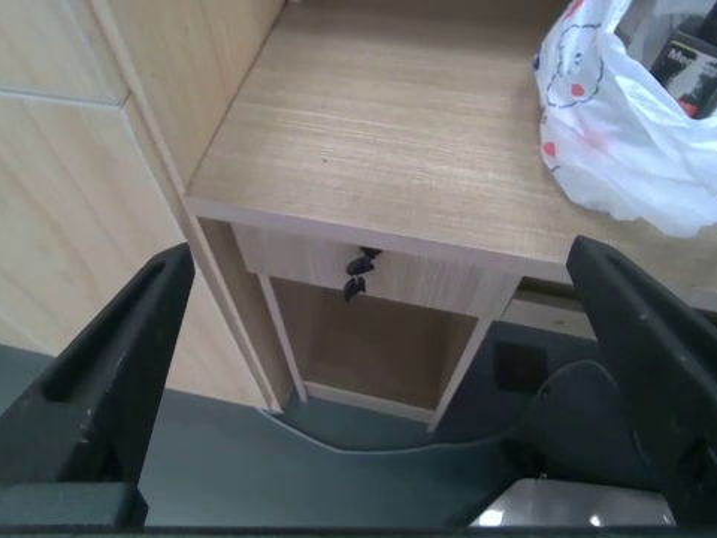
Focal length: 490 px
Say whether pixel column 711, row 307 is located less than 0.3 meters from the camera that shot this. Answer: No
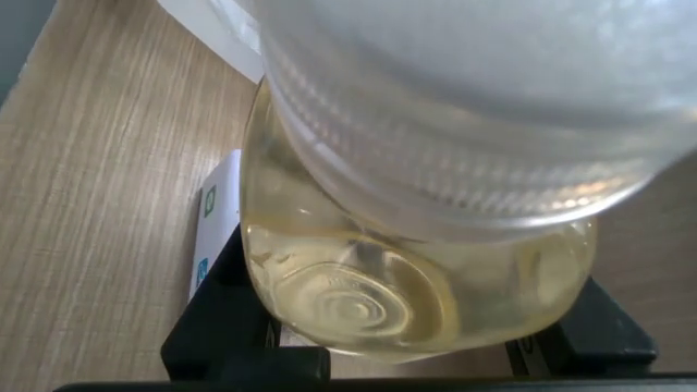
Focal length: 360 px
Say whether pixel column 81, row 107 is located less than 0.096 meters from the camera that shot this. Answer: No
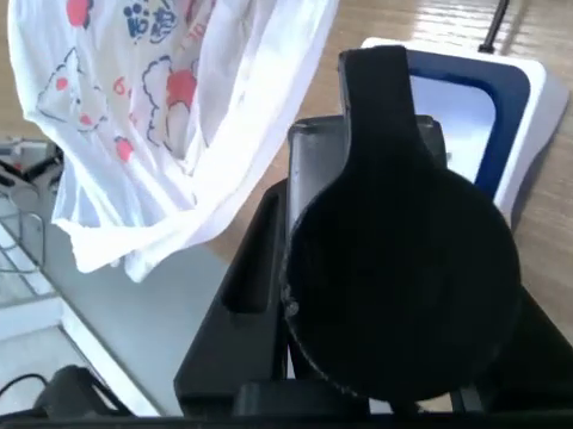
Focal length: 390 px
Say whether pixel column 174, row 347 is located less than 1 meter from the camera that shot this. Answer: No
